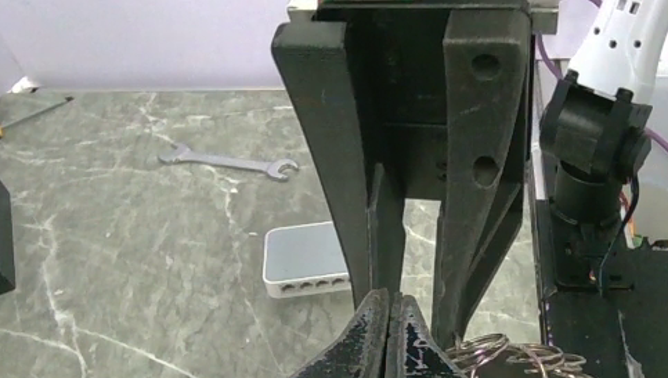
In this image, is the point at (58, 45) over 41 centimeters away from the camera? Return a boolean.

true

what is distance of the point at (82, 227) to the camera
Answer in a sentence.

It's 66.4 centimeters away.

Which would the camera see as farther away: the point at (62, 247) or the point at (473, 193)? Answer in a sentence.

My answer is the point at (62, 247).

